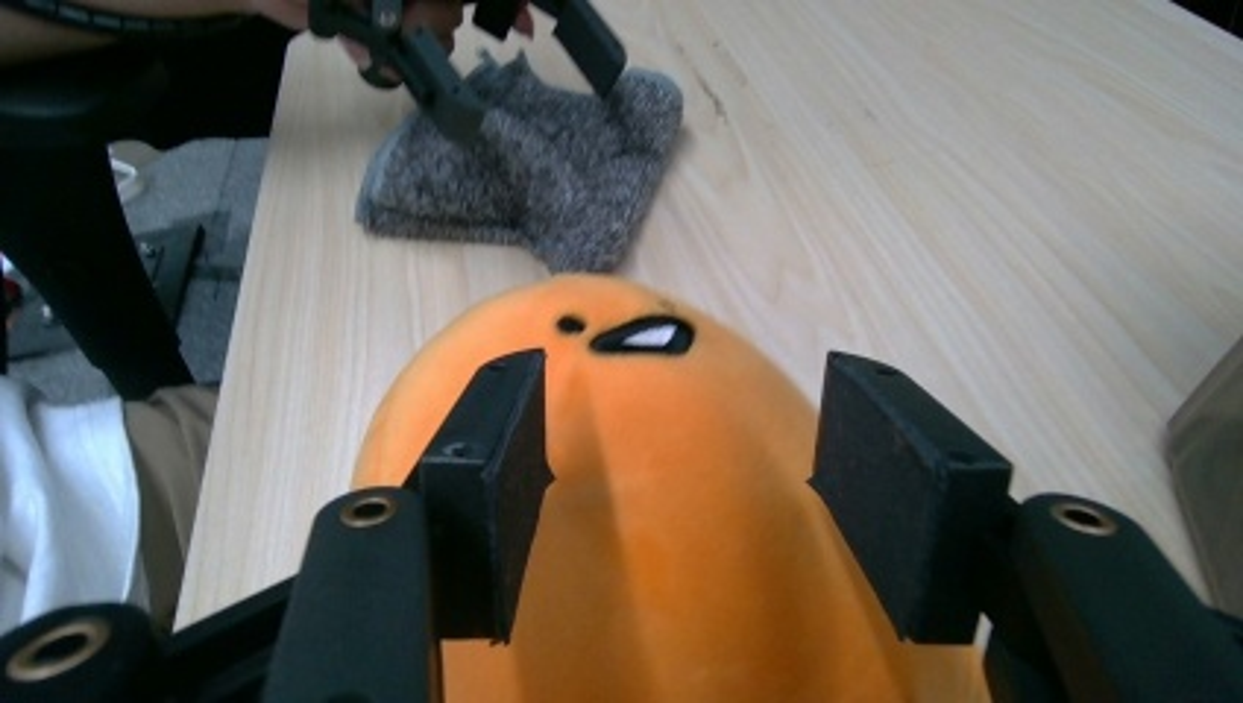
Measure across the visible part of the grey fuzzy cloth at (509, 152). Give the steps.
Real span ≈ 12.9 cm
Edge pixels: (396, 129), (658, 183)
Apparent span = √((658 - 396)² + (183 - 129)²) = 268 px
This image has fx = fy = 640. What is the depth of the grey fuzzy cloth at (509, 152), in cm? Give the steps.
Distance = focal length × real span / apparent span = 640 × 12.9 / 268 = 30.8 cm
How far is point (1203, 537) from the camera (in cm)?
19.7
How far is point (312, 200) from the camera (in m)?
0.341
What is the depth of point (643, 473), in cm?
10.8
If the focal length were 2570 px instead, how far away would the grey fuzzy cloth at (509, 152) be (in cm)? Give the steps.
Distance = focal length × real span / apparent span = 2570 × 12.9 / 268 = 123.7 cm
